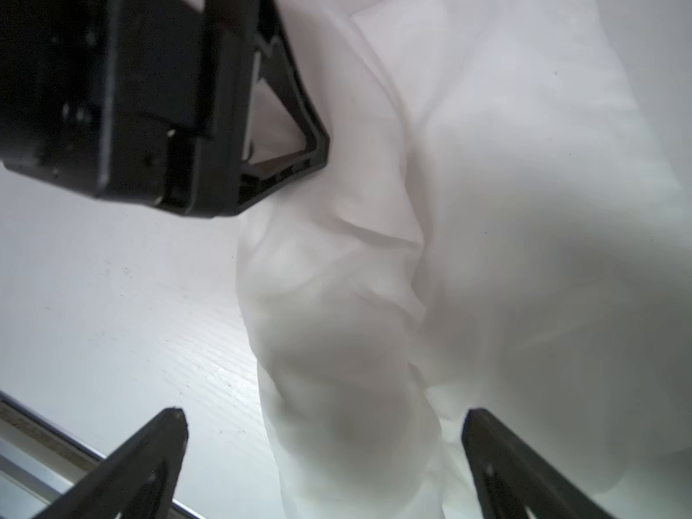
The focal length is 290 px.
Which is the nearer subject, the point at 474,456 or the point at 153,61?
the point at 153,61

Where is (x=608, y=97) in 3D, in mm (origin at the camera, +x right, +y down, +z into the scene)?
(180, -105, 216)

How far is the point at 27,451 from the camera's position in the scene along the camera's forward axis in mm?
176

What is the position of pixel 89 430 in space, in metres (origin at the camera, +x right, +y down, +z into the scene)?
(-0.172, 0.106, 0.180)

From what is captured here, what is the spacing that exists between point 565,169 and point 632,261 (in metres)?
0.072

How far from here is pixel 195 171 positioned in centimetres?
7.3

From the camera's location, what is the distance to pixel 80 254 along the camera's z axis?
18.7 cm

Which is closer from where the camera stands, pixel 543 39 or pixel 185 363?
pixel 185 363

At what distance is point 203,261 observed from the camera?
0.192 metres

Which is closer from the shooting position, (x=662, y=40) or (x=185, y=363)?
(x=185, y=363)

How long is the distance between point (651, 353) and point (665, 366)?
0.011 m

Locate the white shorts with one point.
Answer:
(355, 359)

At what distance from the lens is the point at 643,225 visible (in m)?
0.212

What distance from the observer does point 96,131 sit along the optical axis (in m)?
0.061

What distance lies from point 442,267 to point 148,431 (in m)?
0.176

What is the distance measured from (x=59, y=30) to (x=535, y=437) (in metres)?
0.278

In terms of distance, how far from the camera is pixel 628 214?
8.32 inches

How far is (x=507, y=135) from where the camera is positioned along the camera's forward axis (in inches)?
8.25
